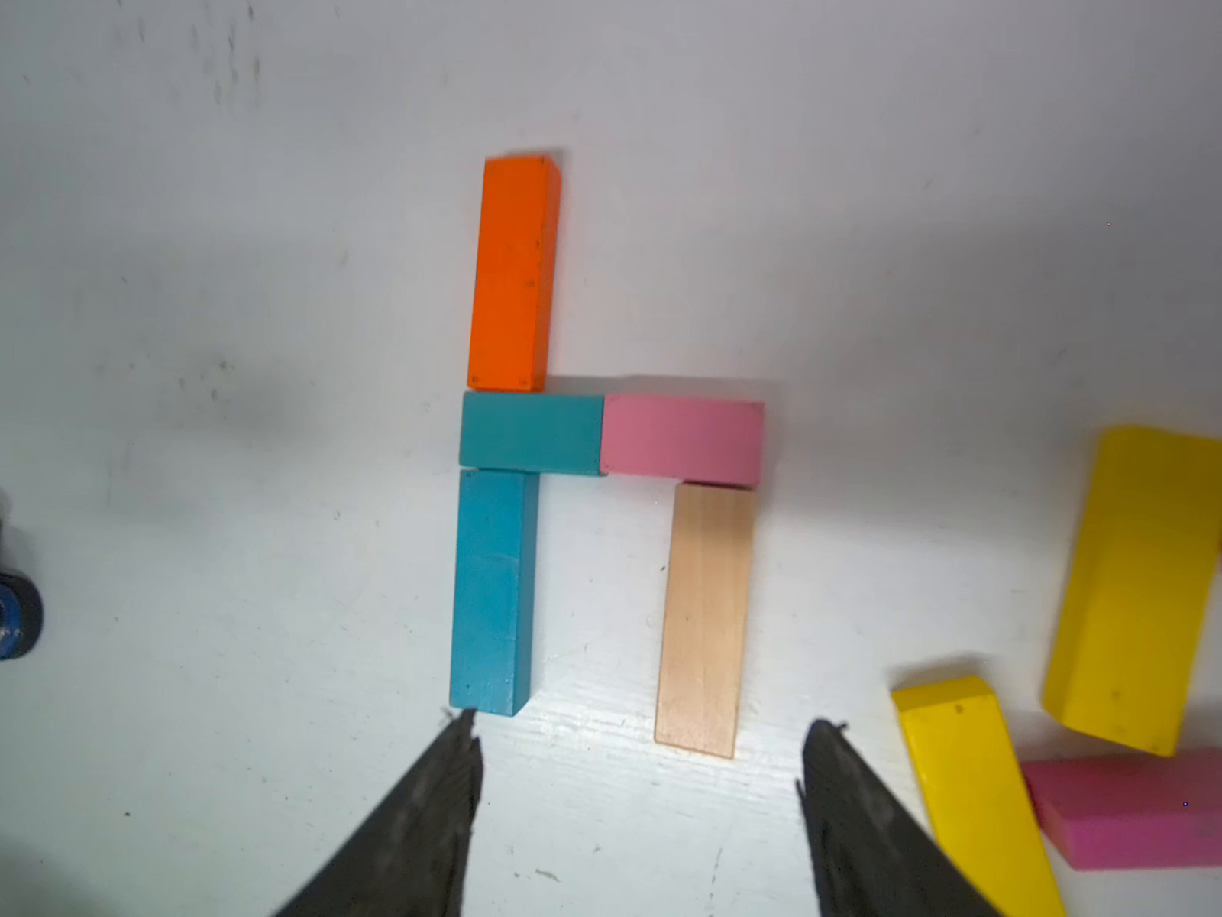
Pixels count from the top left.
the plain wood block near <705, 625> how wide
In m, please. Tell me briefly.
To grasp the plain wood block near <705, 625>, the gripper must open about 0.029 m.
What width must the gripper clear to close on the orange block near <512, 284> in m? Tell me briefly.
The breadth of the orange block near <512, 284> is about 0.032 m.
